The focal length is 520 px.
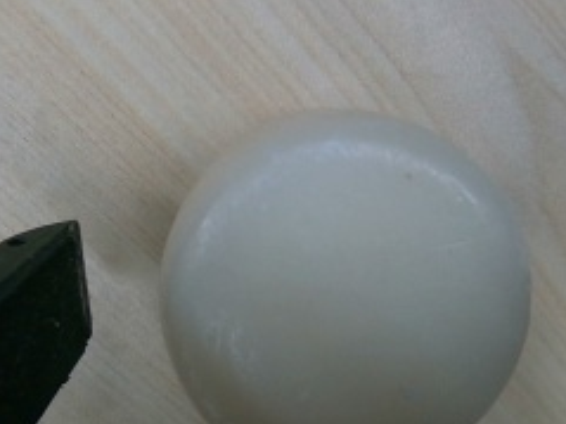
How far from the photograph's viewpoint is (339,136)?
0.283 ft

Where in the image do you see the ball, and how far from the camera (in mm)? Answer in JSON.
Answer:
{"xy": [346, 292], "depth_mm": 87}

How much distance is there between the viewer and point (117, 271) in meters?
0.117

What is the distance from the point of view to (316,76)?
0.113 metres

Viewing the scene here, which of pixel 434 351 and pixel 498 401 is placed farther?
pixel 498 401

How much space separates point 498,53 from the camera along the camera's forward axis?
115mm

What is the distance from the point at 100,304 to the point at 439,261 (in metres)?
0.075

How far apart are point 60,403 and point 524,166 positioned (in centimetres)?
12.2

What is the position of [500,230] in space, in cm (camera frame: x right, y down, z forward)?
(3.8, 0.3, 8.9)

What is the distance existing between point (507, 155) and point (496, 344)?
0.159 feet

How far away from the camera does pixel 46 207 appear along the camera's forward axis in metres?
0.113

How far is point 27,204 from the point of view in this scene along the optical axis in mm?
112

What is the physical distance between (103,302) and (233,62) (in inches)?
2.40

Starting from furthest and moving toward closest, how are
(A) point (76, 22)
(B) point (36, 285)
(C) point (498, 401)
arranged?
(C) point (498, 401), (A) point (76, 22), (B) point (36, 285)

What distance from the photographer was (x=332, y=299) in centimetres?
8.7

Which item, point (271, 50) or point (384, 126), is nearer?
point (384, 126)

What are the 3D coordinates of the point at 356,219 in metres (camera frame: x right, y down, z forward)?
(0.012, 0.001, 0.085)

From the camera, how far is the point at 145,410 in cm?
12.3
